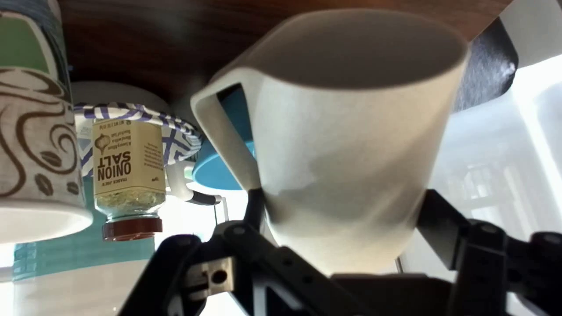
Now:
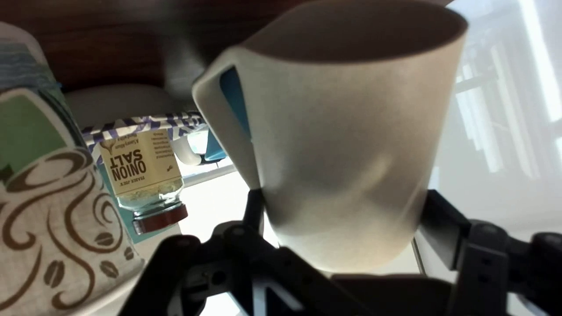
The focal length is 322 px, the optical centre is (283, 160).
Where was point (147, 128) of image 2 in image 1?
[138, 116]
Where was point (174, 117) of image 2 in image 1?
[167, 117]
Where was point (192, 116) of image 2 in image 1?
[185, 123]
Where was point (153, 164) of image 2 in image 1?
[139, 168]
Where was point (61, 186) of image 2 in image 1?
[27, 95]
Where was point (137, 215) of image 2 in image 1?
[109, 218]
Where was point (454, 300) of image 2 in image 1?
on the gripper
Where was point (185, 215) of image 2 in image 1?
[159, 230]
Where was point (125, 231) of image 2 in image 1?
[78, 173]
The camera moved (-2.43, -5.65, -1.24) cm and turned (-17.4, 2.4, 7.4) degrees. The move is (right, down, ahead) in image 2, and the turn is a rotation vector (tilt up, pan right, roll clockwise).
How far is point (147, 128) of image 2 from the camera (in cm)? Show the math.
In image 1: (138, 116)
Lens distortion: small
Corrected for the turn = (138, 116) rotated by (17.4, -2.4, -7.4) degrees = (96, 30)
Disparity in y = 30 - 128 = -98 px
Pixels from centre = 30 - 160 = -130 px
Depth = (focal length * move down - pixels from centre * move ahead) / disparity = (322 * (-5.65) - (-130) * (-1.24)) / (-98) = (-1819.3 - 161.2) / (-98) = -1980.5 / (-98) = 20.2 cm
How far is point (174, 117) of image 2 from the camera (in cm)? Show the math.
In image 1: (167, 117)
Lens distortion: small
Corrected for the turn = (167, 117) rotated by (17.4, -2.4, -7.4) degrees = (129, 27)
Disparity in y = 27 - 117 = -90 px
Pixels from centre = 27 - 160 = -133 px
Depth = (focal length * move down - pixels from centre * move ahead) / disparity = (322 * (-5.65) - (-133) * (-1.24)) / (-90) = (-1819.3 - 164.92) / (-90) = -1984.22 / (-90) = 22.0 cm
